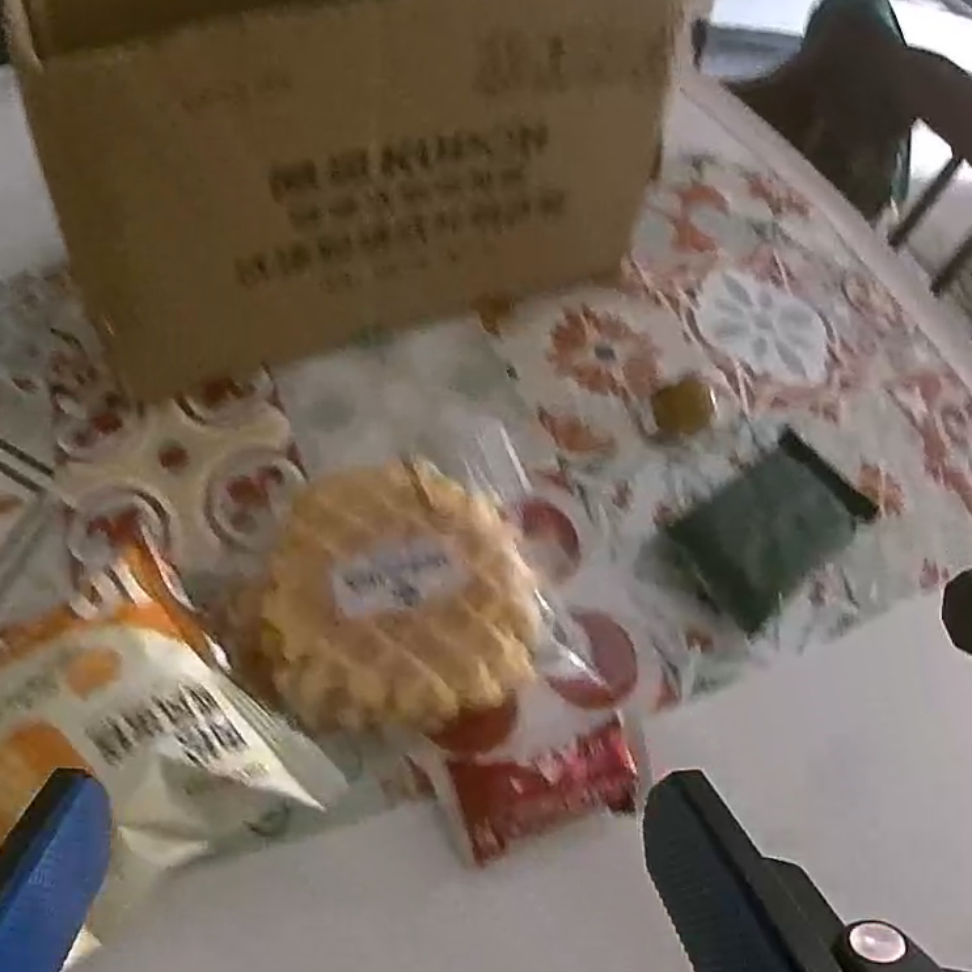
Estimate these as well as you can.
the waffle span across: 8.4 centimeters
est. distance the waffle seen at <397, 595> to the brown cardboard box seen at <309, 122>: 14.8 centimeters
